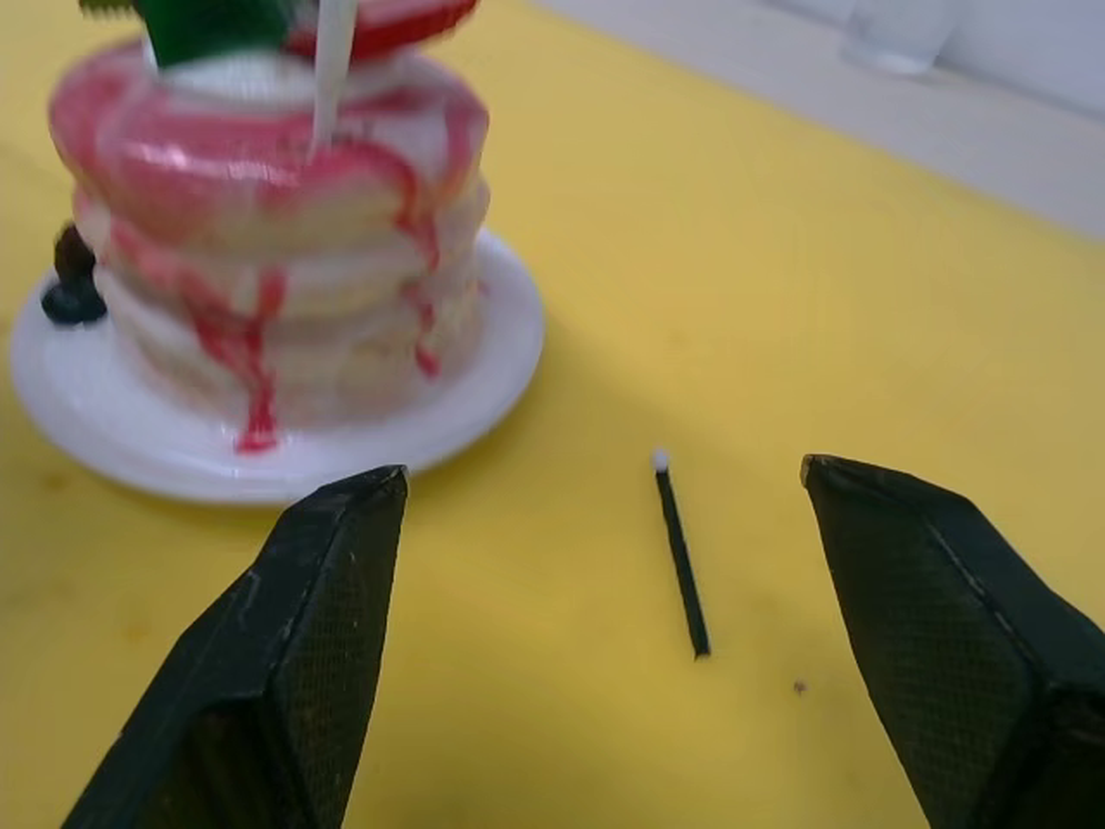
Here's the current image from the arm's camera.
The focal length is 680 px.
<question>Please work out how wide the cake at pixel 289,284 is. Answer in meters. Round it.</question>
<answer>It measures about 0.08 m.</answer>
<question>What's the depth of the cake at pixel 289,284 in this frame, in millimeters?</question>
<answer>Estimated at 128 mm.</answer>
